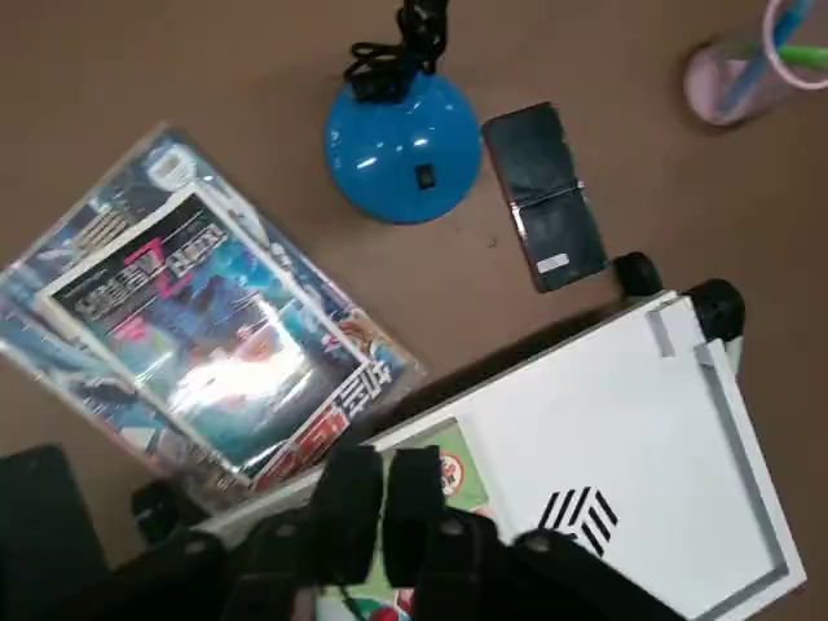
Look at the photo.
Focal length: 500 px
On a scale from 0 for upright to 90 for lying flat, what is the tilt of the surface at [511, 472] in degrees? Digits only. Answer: 89
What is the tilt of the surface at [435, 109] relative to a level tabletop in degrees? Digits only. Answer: 9
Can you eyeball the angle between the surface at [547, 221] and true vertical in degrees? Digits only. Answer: 89
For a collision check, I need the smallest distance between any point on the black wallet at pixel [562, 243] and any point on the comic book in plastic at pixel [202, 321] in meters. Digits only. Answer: 0.17
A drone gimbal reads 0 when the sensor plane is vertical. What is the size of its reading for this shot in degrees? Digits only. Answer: 79
